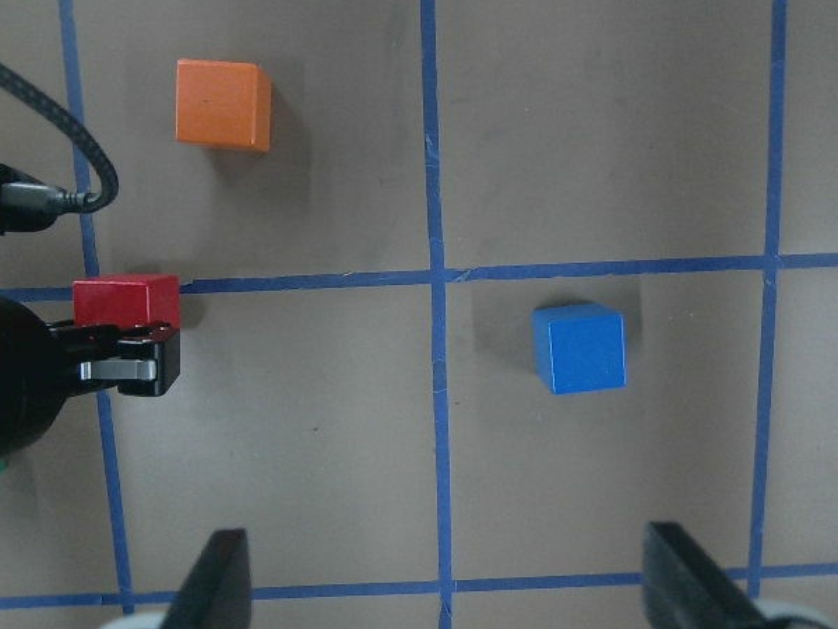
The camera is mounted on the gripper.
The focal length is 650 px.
**What is the distance that the fingertips are from the red block at column 129, row 299?
A) 26.3 inches
B) 12.0 inches**
B

**What is the distance that the fingertips are from the blue block at column 578, row 340?
A) 11.0 inches
B) 23.3 inches
C) 49.1 inches**
A

